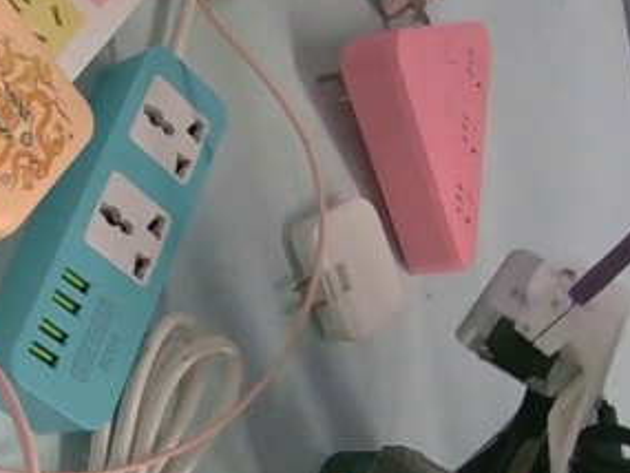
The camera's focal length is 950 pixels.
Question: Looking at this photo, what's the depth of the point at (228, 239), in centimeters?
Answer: About 44.6 cm from the camera.

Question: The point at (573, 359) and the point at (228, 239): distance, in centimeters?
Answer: The distance is about 16.6 cm.

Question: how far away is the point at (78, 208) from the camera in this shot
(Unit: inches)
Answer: Looks like 13.5 in.

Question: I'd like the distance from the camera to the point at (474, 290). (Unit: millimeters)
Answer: Its depth is about 600 mm.

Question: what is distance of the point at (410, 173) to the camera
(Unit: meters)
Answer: I'd estimate 0.515 m.

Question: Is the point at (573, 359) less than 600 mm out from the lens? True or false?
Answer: True.

